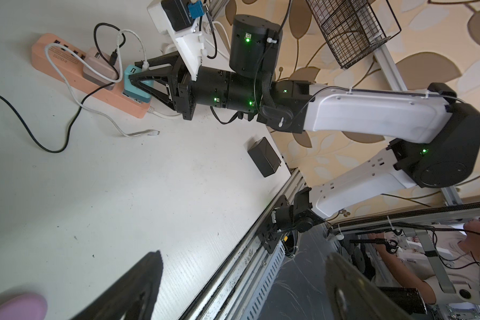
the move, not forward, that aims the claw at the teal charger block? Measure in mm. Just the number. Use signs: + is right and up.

(-196, +45)

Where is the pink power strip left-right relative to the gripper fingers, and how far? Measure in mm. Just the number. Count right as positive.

-269

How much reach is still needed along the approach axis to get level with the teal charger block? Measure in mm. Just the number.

273

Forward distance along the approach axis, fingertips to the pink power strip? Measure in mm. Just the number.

244

